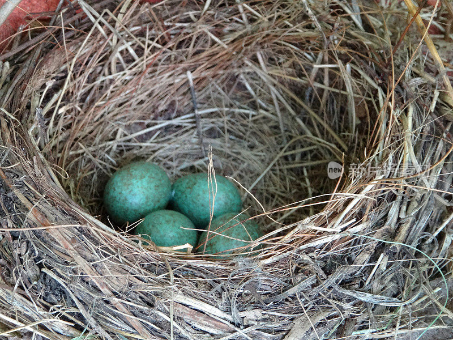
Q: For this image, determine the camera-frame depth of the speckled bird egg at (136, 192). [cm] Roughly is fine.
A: 24
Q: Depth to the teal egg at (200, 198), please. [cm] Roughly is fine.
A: 24
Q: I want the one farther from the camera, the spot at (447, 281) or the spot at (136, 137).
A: spot at (136, 137)
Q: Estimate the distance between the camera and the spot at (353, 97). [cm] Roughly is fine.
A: 25
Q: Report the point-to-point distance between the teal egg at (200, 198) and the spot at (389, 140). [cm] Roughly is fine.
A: 7
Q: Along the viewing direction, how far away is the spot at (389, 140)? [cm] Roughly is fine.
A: 22
